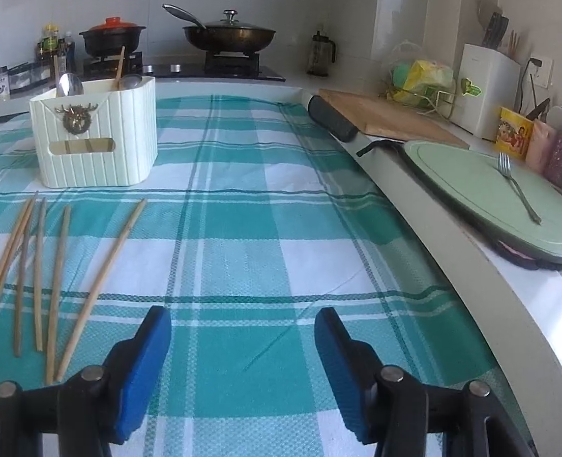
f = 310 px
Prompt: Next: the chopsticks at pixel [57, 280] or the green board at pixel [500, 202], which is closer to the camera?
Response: The chopsticks.

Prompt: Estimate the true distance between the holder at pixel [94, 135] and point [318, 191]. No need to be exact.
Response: 290 mm.

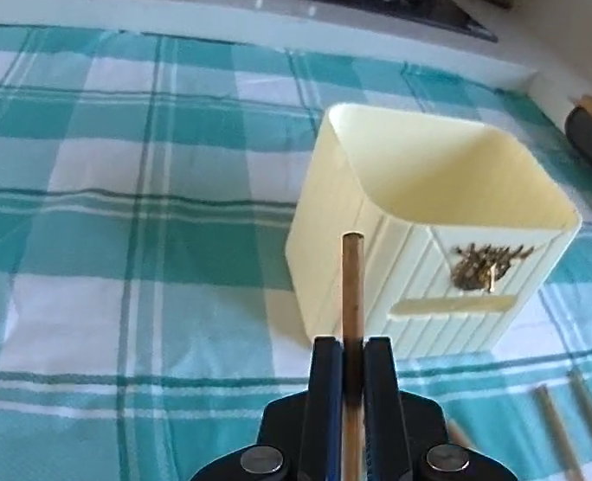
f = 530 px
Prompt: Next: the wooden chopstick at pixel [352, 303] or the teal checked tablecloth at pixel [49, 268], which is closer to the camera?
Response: The wooden chopstick.

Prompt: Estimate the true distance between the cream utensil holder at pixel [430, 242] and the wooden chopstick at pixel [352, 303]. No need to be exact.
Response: 149 mm.

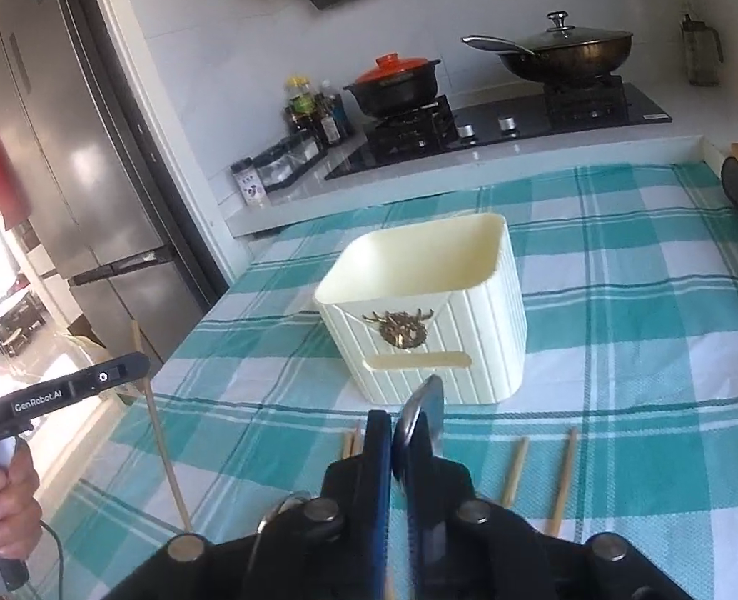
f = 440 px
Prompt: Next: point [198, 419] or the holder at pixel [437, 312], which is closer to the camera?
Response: The holder at pixel [437, 312].

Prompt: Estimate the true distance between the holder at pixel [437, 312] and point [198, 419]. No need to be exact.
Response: 347 mm.

